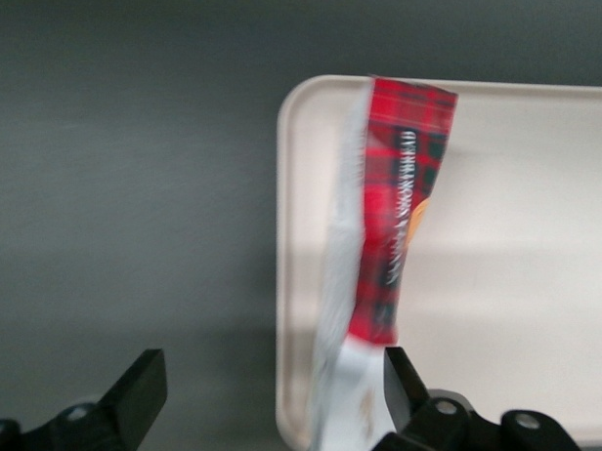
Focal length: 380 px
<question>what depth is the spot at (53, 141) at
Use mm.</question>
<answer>250 mm from the camera.</answer>
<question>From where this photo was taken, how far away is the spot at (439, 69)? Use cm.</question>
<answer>Its depth is about 26.9 cm.</answer>
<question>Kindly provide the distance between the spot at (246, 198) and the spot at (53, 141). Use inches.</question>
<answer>The distance is about 5.2 in.</answer>
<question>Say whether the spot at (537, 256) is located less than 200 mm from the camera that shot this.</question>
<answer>No.</answer>
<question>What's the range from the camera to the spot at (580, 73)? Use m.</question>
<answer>Roughly 0.278 m.</answer>
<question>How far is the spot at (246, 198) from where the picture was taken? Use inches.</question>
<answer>It's 10.4 in away.</answer>
